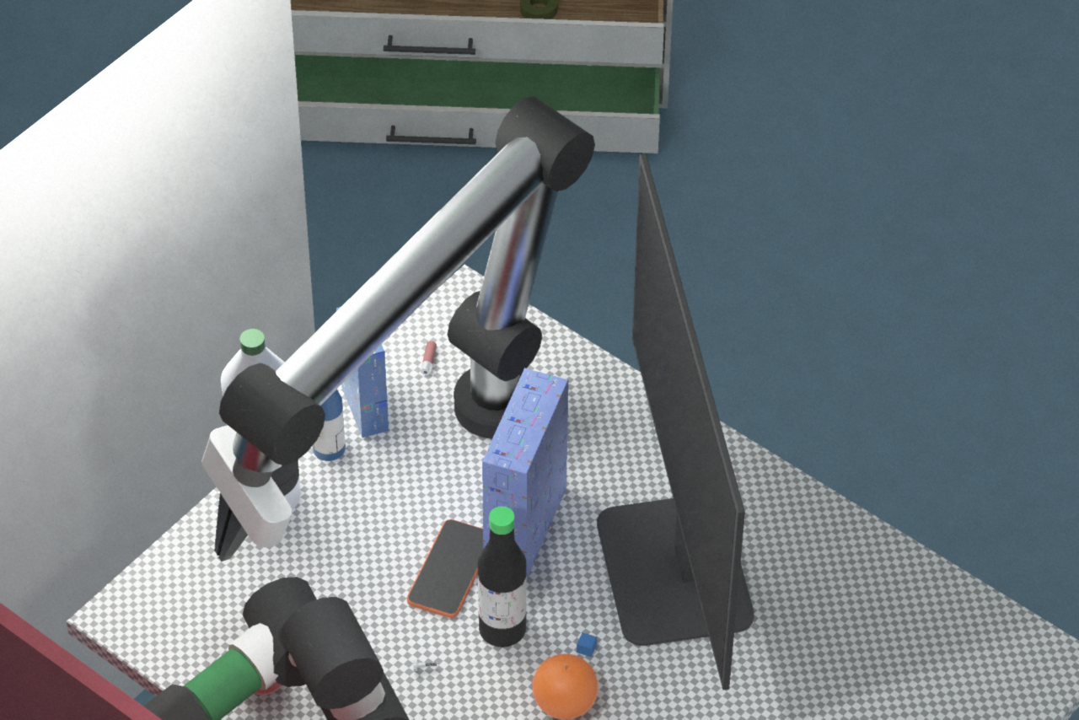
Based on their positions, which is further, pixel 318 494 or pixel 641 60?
pixel 641 60

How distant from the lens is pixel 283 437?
3.675 metres

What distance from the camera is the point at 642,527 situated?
411.1cm

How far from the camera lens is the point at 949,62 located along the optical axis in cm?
589.2

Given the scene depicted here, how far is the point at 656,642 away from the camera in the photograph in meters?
3.999

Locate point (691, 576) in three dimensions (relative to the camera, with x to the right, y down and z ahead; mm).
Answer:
(194, 275, 4046)

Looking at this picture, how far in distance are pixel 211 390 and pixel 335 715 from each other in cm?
102.0

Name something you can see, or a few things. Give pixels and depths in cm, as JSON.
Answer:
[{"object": "phone", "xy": [448, 570], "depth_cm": 406.6}, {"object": "box", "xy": [528, 460], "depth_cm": 391.0}]

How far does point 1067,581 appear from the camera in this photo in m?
5.122

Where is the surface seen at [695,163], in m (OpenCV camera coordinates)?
(0.281, -0.353, 5.721)

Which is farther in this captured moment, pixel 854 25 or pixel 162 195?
pixel 854 25

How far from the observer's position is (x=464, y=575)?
4.061 metres

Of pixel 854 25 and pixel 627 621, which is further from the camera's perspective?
pixel 854 25

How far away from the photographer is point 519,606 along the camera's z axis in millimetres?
3949

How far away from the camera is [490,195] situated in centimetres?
387.5

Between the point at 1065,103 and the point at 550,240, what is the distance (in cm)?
100.5

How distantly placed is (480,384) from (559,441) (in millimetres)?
184

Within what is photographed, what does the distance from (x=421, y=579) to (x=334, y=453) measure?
9.21 inches
